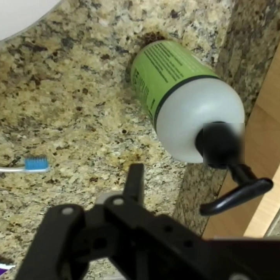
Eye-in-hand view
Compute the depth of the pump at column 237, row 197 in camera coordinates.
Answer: By my estimate, the pump at column 237, row 197 is 14.7 centimetres from the camera.
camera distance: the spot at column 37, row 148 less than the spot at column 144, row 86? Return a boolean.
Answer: False
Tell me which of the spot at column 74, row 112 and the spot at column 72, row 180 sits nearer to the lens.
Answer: Comparing the spot at column 74, row 112 and the spot at column 72, row 180, the smaller distance from the camera belongs to the spot at column 74, row 112.
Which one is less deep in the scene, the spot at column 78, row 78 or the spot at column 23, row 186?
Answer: Of the spot at column 78, row 78 and the spot at column 23, row 186, nearest the camera position is the spot at column 78, row 78.
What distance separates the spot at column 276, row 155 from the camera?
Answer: Looking through the camera, the spot at column 276, row 155 is about 21.9 centimetres away.
